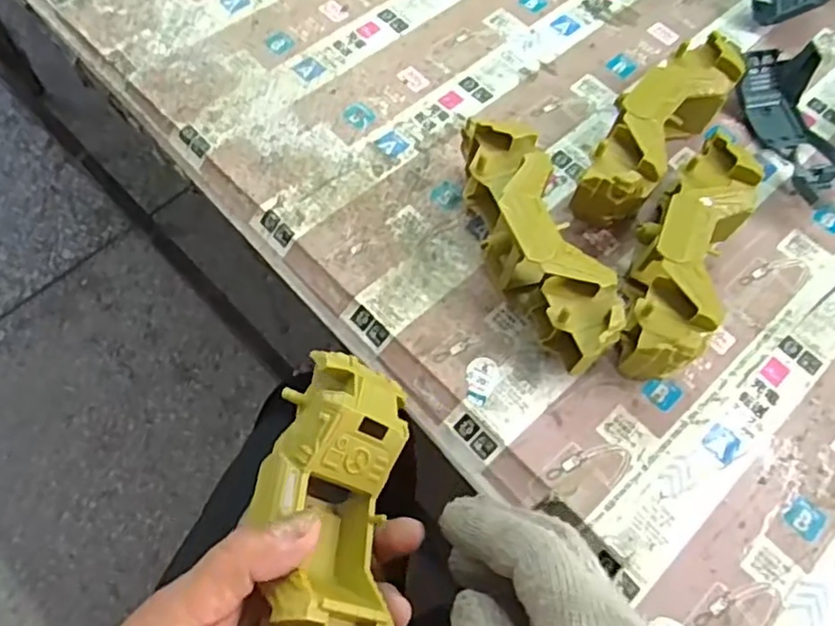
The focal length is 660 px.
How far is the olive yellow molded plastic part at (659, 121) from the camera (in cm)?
45.2
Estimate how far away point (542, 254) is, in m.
0.39
